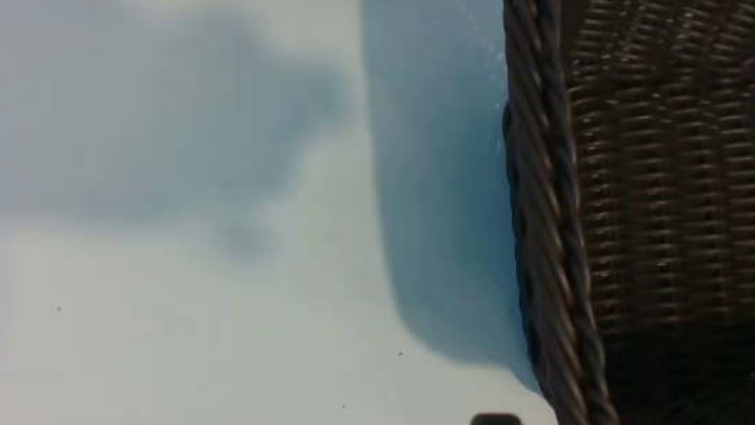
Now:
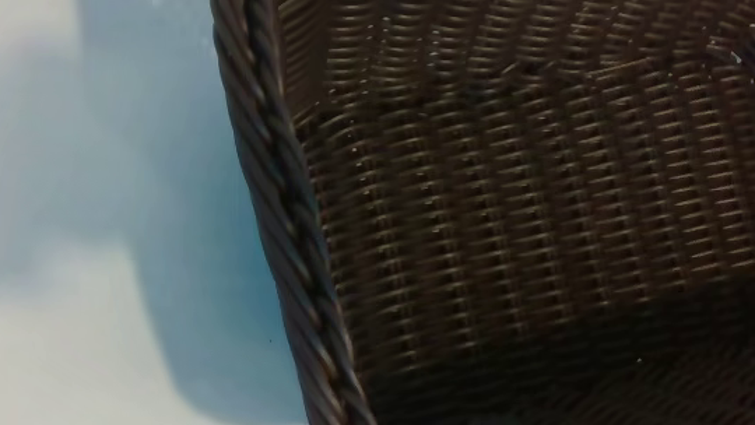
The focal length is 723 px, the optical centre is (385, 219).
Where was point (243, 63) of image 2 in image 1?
[527, 13]
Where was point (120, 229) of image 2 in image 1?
[372, 166]
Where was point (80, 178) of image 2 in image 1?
[345, 117]
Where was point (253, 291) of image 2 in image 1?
[477, 237]
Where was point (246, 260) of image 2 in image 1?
[474, 209]
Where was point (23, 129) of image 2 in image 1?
[306, 71]
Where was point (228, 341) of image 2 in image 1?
[450, 278]
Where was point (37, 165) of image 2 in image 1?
[313, 102]
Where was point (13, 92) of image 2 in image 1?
[302, 39]
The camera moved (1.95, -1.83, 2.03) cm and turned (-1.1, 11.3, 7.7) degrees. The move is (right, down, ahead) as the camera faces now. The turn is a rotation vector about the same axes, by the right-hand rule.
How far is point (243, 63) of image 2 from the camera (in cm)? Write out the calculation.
In image 1: (527, 13)
Lens distortion: small
Without the rotation = (527, 13) rotated by (1.1, -11.3, -7.7) degrees = (354, -6)
Shift in x = 354 - 243 = 111 px
Pixels from centre = 354 - 385 = -31 px
Depth = (focal length × move right - pixels from centre × move ahead) / shift = (723 × 1.95 - (-31) × 2.03) / 111 = (1409.85 - (-62.93)) / 111 = 1472.78 / 111 = 13.3 cm
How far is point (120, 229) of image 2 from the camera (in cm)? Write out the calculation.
In image 1: (372, 166)
Lens distortion: small
Without the rotation = (372, 166) rotated by (1.1, -11.3, -7.7) degrees = (219, 163)
Shift in x = 219 - 120 = 99 px
Pixels from centre = 219 - 385 = -166 px
Depth = (focal length × move right - pixels from centre × move ahead) / shift = (723 × 1.95 - (-166) × 2.03) / 99 = (1409.85 - (-336.98)) / 99 = 1746.83 / 99 = 17.6 cm
